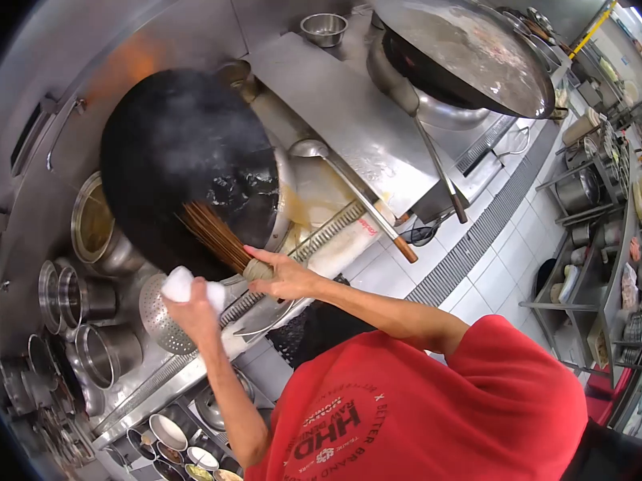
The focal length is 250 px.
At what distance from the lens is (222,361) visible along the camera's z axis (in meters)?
0.319

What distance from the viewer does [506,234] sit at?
1407 millimetres

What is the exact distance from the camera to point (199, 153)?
506mm

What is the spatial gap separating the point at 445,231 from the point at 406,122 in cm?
88.2

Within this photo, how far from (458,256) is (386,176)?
3.486ft

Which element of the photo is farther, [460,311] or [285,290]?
[460,311]

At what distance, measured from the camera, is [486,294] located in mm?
1324

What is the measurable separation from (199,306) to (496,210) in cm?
184.5

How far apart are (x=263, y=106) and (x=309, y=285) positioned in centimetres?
71.3

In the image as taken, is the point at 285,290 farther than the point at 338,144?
No

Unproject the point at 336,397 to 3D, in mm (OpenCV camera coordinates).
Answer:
(19, 213, 285)

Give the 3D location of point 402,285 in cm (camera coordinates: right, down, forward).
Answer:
(49.5, 28.0, 144.2)

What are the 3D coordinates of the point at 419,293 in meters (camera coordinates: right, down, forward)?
(0.617, 0.336, 1.446)

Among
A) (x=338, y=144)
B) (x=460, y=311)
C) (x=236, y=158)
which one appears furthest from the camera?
(x=460, y=311)

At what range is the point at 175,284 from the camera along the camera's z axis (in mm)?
320

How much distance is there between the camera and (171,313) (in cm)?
31.4

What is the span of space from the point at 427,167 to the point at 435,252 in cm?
87.1

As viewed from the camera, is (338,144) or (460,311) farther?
(460,311)

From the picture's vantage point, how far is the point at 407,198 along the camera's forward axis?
0.665 metres

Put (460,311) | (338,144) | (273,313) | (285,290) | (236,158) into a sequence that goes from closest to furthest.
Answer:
(285,290) < (236,158) < (273,313) < (338,144) < (460,311)

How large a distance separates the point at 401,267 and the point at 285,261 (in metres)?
1.161

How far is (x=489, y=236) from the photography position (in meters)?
1.439

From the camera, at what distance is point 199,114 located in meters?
0.450
